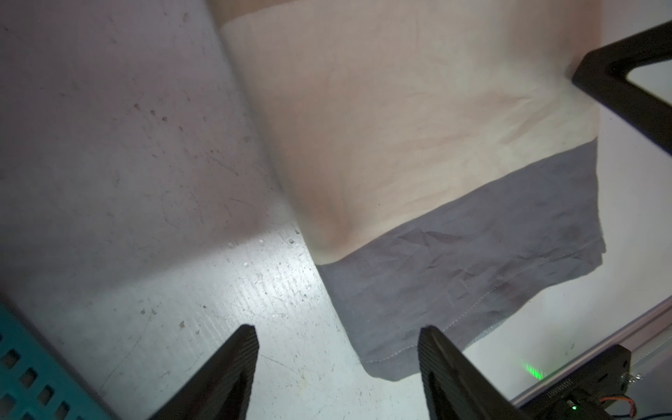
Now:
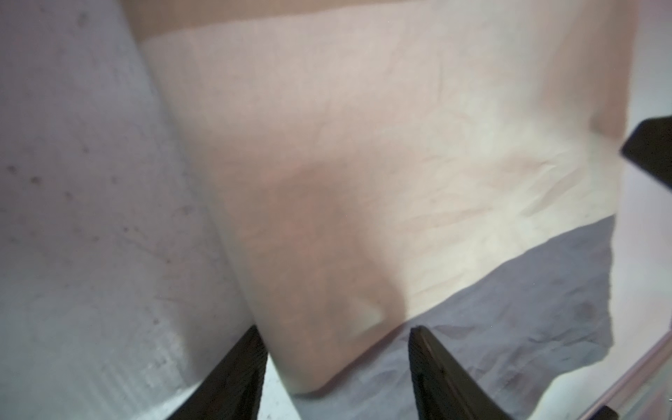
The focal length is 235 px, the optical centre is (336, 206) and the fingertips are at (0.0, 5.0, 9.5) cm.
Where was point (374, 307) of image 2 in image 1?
[375, 209]
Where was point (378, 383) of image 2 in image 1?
[382, 267]
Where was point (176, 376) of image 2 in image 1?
[244, 254]
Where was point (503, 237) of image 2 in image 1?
[484, 161]
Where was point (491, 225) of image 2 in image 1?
[471, 150]
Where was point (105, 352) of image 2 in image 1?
[203, 232]
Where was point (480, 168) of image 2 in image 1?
[458, 102]
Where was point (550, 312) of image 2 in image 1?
[536, 233]
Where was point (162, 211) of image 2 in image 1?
[232, 140]
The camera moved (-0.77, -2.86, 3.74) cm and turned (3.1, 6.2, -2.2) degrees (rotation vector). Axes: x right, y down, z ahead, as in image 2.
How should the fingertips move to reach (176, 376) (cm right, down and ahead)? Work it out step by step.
Same point in image 1: (244, 254)
Lens distortion: small
Without the rotation = (244, 254) rotated by (-3.1, -6.2, 2.2) degrees = (210, 266)
Shift in y = 266 - 376 = -110 px
Pixels from centre = 266 - 206 = 60 px
Depth = (focal length * move down - pixels from centre * move ahead) / shift = (235 * (-2.86) - 60 * 3.74) / (-110) = (-672.1 - 224.4) / (-110) = -896.5 / (-110) = 8.2 cm
Right of the camera: about -5.6 cm
Down from the camera: about 5.5 cm
From the fingertips = (right, down, depth) - fingertips = (-5.6, 5.5, 8.2) - (0.0, 5.0, 9.5) = (-5.6, 0.5, -1.3) cm
Would closing now pinch that exact spot? no
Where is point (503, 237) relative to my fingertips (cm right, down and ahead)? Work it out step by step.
Same point in image 1: (484, 161)
Lens distortion: small, but non-square pixels can throw off triangulation
Depth: about 11.1 cm
Right of the camera = (x - centre x) * depth / focal length = (503 - 336) * 11.1 / 235 = 7.9 cm
Down from the camera = (y - centre y) * depth / focal length = (237 - 206) * 11.1 / 235 = 1.5 cm
From the fingertips = (right, down, depth) - fingertips = (7.9, 1.5, 11.1) - (0.0, 5.0, 9.5) = (7.9, -3.5, 1.6) cm
Would closing now pinch that exact spot? no
